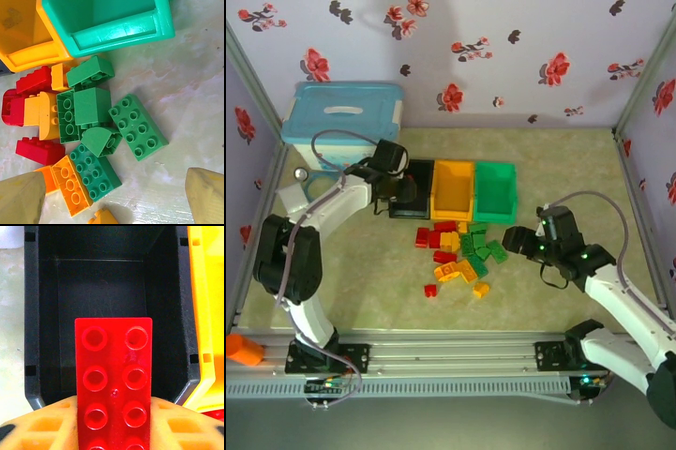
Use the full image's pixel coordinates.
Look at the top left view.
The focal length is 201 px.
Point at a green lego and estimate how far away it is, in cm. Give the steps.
Position in the image: (138, 126)
Edges: (119, 100), (154, 152)
Apparent span = sqrt((154 - 119)**2 + (152 - 100)**2) = 63 px
Actual span ~ 6.2 cm
Depth = focal length * actual span / apparent span = 201 * 6.2 / 63 = 19.8 cm
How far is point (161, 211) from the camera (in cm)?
20.0
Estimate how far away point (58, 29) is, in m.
0.219
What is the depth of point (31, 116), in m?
0.269
